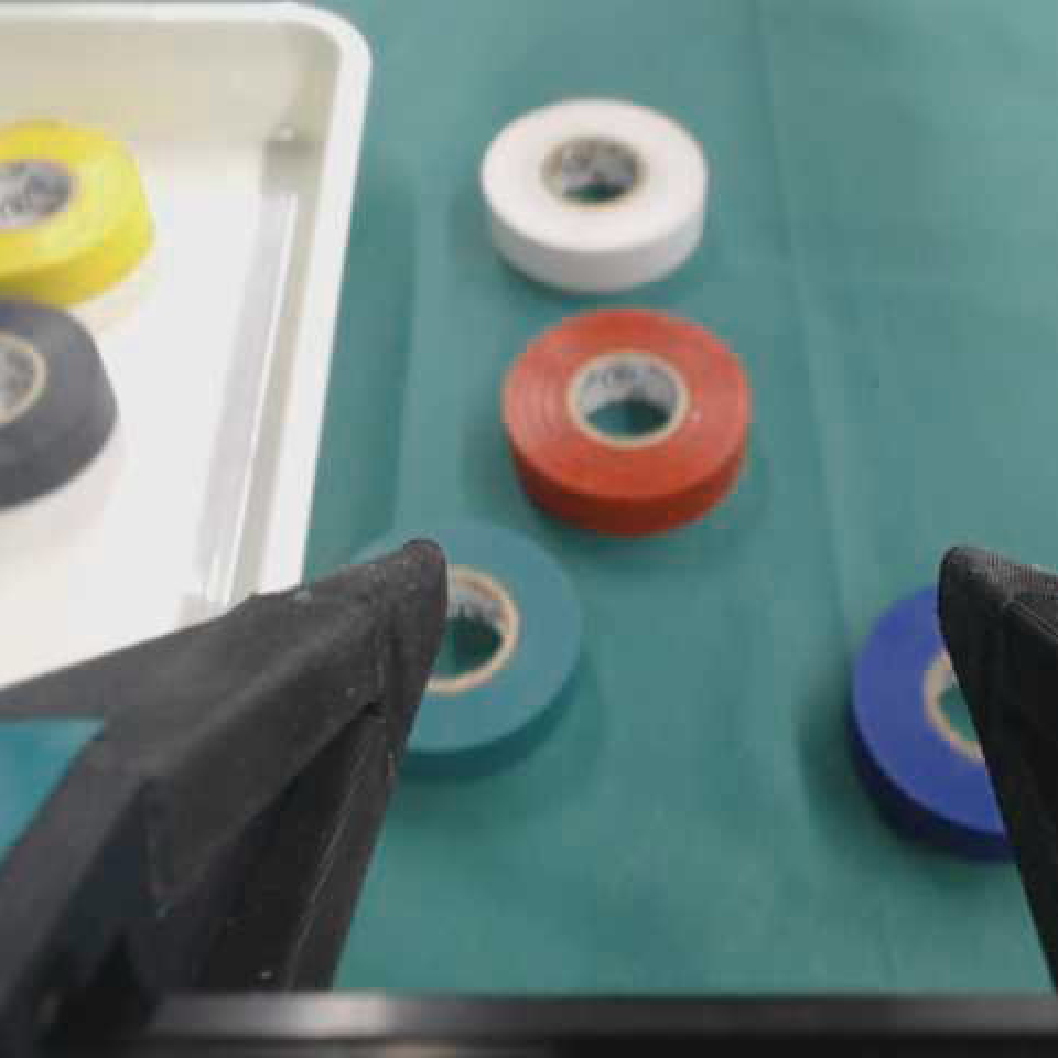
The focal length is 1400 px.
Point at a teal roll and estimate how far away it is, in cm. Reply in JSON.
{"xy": [510, 589], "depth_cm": 37.3}
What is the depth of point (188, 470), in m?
0.412
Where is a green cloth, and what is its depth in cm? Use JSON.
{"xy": [1048, 270], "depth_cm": 48.3}
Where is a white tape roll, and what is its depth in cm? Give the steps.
Position in the image: (594, 181)
Edges: (486, 196), (706, 196)
Span in the image = 706 - 486 = 220 px
Physical span: about 7.3 cm
Depth = focal length * physical span / span in the image = 1400 * 7.3 / 220 = 46.5 cm
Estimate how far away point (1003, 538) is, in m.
0.414
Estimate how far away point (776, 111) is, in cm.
52.6
